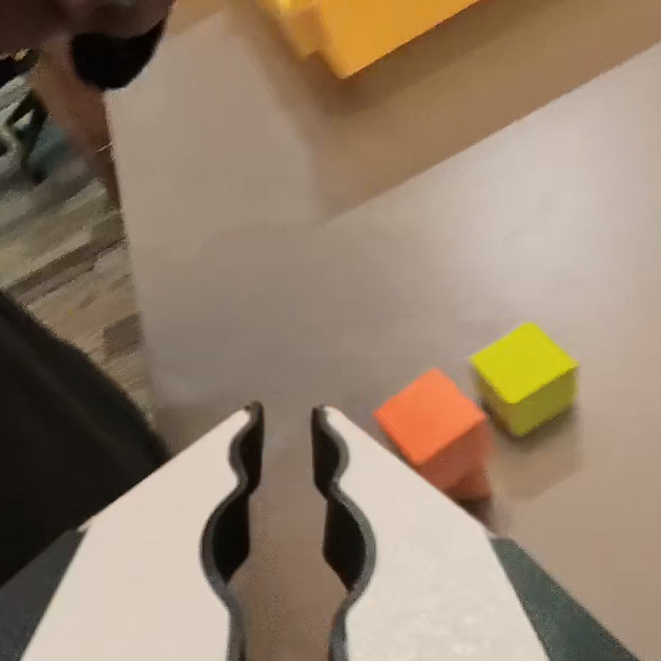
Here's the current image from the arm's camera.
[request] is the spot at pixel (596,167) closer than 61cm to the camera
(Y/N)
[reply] Y
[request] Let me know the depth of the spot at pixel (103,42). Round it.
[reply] 25cm
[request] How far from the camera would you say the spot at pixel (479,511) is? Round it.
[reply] 22cm
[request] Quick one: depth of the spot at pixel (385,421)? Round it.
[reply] 21cm
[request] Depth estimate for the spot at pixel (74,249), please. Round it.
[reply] 227cm
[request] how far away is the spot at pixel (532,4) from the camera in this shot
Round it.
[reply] 40cm
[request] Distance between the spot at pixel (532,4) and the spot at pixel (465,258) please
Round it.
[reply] 18cm
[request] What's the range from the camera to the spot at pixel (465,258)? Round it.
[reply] 30cm
